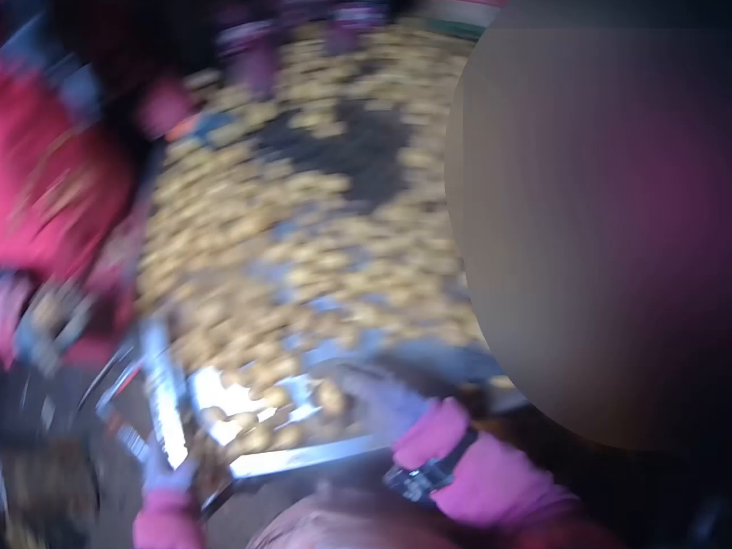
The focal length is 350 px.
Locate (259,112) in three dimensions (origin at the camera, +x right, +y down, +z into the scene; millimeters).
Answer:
(-230, -355, 674)

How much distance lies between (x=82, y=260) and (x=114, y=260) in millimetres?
75

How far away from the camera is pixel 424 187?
2.110ft

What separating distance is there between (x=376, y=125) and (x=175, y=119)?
0.43m

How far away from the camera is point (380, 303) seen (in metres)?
0.55

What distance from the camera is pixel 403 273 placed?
22.07 inches

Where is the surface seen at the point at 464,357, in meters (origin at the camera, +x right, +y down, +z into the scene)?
(0.156, 0.130, 0.524)

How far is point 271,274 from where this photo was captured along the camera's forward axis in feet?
1.78

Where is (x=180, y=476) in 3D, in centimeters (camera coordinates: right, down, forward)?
(-23.7, 24.5, 33.6)

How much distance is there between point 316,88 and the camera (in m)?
0.74

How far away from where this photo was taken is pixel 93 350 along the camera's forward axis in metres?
0.48

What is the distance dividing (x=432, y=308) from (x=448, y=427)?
25.1cm

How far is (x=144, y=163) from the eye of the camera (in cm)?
56.6

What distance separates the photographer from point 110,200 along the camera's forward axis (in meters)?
0.48

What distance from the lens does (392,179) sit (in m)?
0.65

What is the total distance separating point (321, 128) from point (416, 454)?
62.1 centimetres
